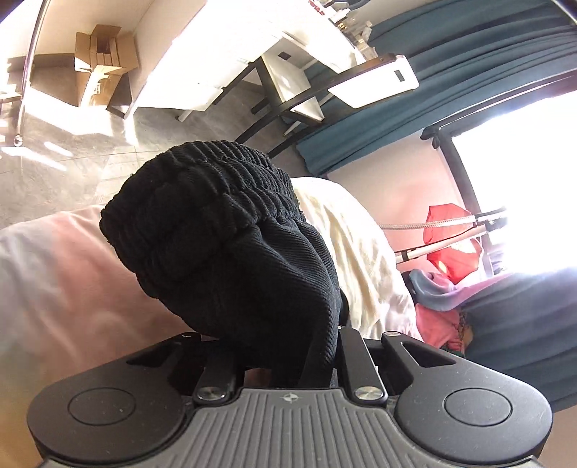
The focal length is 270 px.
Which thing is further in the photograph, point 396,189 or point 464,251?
point 396,189

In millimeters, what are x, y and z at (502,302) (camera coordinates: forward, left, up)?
(1189, -1235, -303)

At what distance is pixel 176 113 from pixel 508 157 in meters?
1.96

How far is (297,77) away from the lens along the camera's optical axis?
1234 mm

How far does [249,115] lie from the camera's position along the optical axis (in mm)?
1553

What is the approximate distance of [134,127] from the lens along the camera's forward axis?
90.3cm

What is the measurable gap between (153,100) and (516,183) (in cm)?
204.8

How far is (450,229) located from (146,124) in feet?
4.81

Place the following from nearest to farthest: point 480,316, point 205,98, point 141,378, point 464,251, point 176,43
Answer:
1. point 141,378
2. point 176,43
3. point 205,98
4. point 464,251
5. point 480,316

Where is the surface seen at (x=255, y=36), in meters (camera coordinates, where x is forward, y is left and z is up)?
(0.715, 0.120, 0.745)

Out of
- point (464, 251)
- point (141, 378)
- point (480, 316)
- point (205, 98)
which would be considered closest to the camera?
point (141, 378)

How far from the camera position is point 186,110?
1062 mm

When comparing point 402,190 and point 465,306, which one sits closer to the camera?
point 465,306

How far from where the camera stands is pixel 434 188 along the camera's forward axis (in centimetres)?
147.2

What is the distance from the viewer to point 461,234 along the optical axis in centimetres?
98.3

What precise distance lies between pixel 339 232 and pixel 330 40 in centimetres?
94.7

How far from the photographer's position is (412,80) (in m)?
0.93

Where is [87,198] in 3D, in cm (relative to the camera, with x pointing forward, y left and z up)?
(70.0, 67.5, 17.3)

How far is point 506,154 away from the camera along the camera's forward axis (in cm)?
123.2

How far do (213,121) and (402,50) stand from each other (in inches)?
49.52

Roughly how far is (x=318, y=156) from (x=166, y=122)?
1.02m

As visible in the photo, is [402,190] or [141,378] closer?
[141,378]

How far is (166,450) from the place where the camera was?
0.04 meters
